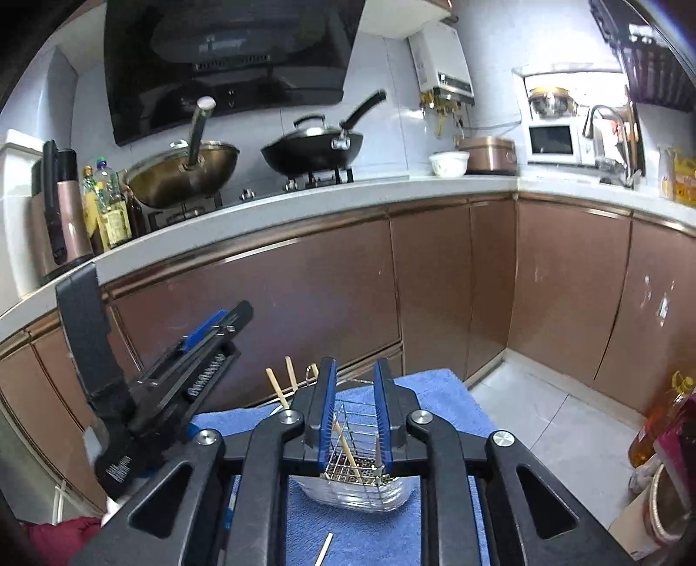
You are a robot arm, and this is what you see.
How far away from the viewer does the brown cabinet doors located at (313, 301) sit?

20.1 inches

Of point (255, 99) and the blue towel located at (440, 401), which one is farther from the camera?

Point (255, 99)

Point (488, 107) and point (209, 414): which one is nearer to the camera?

Point (209, 414)

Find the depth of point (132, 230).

22.9 inches

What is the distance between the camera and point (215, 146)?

18.9 inches

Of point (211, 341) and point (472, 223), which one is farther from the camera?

Point (472, 223)

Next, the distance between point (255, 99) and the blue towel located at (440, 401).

41.8 inches

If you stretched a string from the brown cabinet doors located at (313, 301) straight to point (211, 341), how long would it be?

14.6 inches

